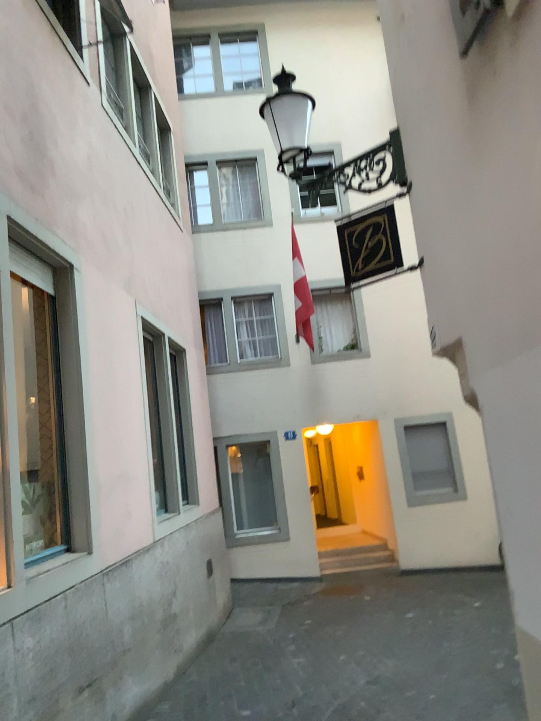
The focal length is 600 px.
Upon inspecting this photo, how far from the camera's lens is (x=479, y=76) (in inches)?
106

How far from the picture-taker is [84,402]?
4328mm

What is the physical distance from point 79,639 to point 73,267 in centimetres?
247

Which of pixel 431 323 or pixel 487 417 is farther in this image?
pixel 431 323

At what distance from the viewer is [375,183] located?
4547 millimetres

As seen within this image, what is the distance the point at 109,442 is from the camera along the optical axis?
4688 mm

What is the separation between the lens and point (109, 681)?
4.06 metres

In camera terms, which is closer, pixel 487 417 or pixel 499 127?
pixel 499 127

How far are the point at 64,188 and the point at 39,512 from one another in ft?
7.54

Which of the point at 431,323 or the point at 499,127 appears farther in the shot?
the point at 431,323

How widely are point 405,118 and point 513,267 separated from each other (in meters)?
1.88

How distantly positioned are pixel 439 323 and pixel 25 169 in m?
2.71

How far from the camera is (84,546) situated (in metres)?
4.14

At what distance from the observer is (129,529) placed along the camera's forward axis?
4883 mm

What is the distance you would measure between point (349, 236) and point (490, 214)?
1932 mm

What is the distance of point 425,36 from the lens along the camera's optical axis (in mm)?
3578

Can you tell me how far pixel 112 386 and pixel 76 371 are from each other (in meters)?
0.60

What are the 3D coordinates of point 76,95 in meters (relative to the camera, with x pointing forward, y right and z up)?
(4.93, -1.59, 2.12)

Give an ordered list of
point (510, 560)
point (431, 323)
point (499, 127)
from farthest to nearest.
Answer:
point (431, 323) > point (510, 560) > point (499, 127)

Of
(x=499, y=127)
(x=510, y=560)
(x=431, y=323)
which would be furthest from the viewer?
(x=431, y=323)

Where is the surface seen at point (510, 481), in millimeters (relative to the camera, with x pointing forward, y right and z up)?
(2895, 1163, -623)

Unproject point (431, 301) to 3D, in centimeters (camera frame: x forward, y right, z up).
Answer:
(370, 100, 32)

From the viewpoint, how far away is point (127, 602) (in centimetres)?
451
